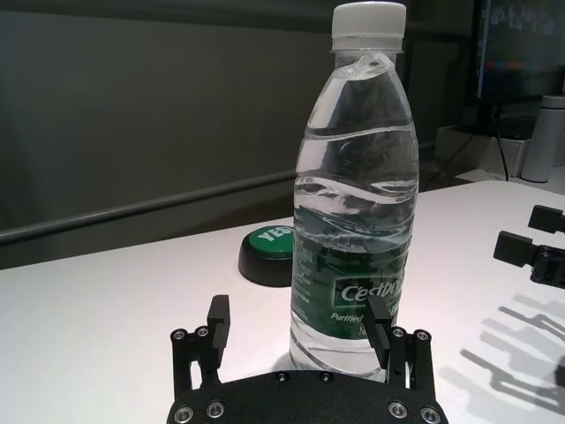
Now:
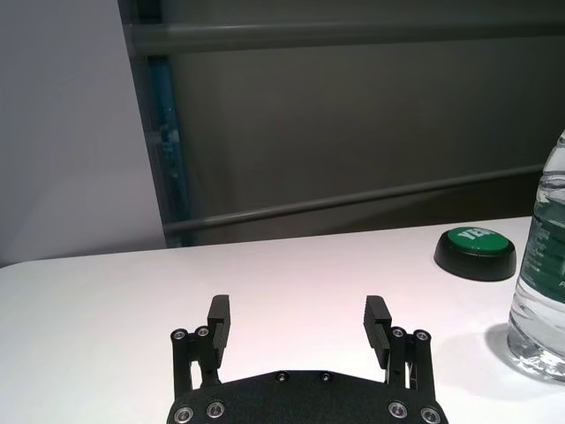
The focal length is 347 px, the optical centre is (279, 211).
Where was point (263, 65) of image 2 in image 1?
[57, 38]
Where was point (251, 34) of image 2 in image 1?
out of view
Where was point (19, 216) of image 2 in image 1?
out of view
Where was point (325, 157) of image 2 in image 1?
[153, 151]
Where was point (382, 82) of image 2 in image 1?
[211, 69]
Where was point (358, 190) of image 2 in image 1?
[197, 186]
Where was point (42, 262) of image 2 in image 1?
out of view
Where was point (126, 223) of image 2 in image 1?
out of view
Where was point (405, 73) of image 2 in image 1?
[235, 61]
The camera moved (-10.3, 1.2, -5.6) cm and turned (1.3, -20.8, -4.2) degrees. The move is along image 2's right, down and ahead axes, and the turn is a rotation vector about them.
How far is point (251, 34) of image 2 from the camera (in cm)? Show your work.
In image 1: out of view, so can't triangulate
Depth ≈ 61.2 cm
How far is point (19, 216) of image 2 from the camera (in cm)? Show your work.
In image 1: out of view, so can't triangulate
Depth ≈ 47.0 cm
